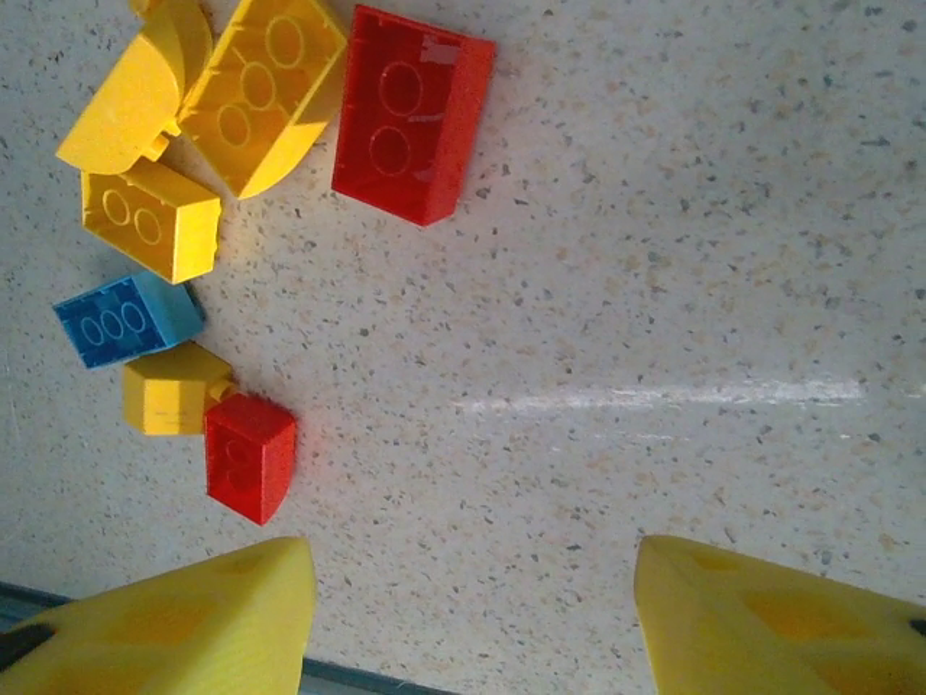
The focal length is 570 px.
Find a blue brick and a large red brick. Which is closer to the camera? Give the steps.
Blue brick: at (129, 319), depth ≈ 23.0 cm
Large red brick: at (413, 113), depth ≈ 14.6 cm
Depths: 14.6 < 23.0
Answer: large red brick
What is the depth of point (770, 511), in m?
0.171
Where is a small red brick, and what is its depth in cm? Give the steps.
Position in the image: (249, 456)
Edge pixels: (251, 396), (251, 521)
Size in pixels = 521 − 396 = 125 px
Real size ≈ 5.5 cm
Distance from the camera = focal length × real size ÷ size in pixels = 570 × 5.5 ÷ 125 = 25.1 cm
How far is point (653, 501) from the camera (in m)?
0.187
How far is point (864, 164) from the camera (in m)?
0.129
